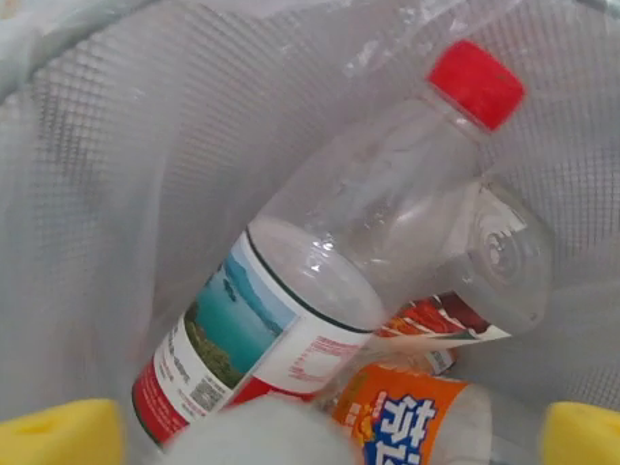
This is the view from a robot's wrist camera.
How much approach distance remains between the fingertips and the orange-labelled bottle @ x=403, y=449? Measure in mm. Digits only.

85

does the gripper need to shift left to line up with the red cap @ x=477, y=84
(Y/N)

N

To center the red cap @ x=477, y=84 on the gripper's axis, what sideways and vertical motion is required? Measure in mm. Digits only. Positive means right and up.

[48, 38]

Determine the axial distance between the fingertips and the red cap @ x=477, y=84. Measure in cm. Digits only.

11

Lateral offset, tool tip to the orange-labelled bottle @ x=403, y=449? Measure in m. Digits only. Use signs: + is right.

0.03

